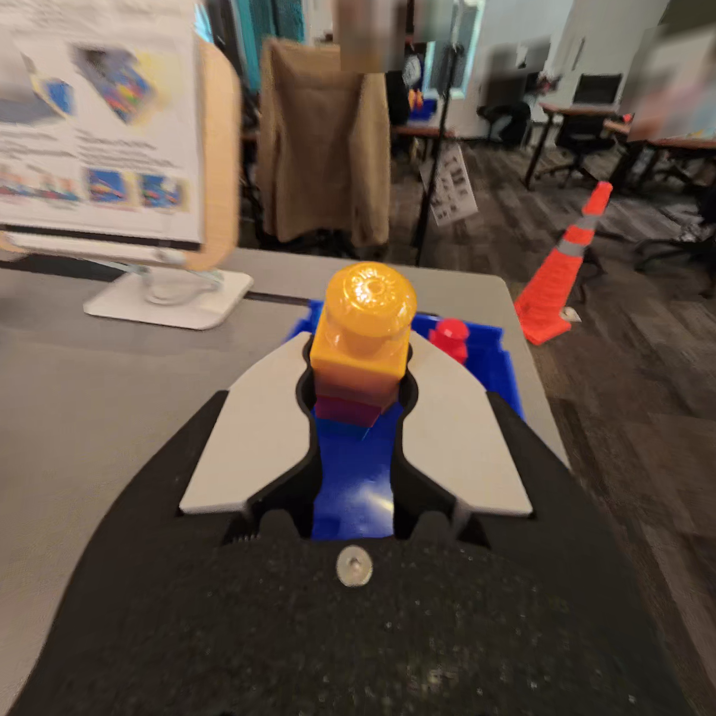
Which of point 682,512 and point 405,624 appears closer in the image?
point 405,624

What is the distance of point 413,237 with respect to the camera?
2458mm

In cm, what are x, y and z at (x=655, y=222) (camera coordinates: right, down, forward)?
(285.2, -129.8, 287.7)

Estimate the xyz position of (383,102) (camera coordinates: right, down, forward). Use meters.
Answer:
(0.100, -1.017, 1.195)

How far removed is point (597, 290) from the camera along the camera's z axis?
196.2cm

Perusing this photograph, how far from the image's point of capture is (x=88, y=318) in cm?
46.5

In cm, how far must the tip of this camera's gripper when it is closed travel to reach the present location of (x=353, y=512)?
20.4

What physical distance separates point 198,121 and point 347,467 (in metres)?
0.41

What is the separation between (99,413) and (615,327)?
2222mm

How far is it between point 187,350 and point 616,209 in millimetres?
4266

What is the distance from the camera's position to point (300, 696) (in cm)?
3.7

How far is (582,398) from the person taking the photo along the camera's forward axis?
1327 mm

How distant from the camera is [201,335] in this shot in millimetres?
447

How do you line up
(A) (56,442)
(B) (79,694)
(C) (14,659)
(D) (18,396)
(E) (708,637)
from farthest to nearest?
(E) (708,637) > (D) (18,396) > (A) (56,442) > (C) (14,659) > (B) (79,694)

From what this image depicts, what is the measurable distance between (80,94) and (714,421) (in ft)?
6.85

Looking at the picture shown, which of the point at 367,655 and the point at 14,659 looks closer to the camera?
the point at 367,655

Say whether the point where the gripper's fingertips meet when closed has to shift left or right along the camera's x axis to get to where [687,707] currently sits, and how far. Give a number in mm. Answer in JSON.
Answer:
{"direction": "right", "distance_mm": 44}

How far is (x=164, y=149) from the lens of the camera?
13.24 inches

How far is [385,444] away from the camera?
0.33 m

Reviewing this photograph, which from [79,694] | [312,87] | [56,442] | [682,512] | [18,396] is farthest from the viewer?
[312,87]

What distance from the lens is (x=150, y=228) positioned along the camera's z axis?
0.36 metres

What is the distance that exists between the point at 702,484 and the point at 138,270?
1784 mm

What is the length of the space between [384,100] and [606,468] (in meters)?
1.64

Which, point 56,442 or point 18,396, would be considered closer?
point 56,442

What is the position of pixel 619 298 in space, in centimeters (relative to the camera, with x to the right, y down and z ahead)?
(165.9, -37.4, 190.3)

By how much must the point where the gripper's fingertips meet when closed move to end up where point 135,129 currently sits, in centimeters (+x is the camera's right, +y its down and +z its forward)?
(-24.6, -24.4, 19.0)

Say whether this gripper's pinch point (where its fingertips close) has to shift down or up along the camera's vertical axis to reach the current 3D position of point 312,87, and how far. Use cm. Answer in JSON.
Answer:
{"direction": "up", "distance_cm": 106.7}
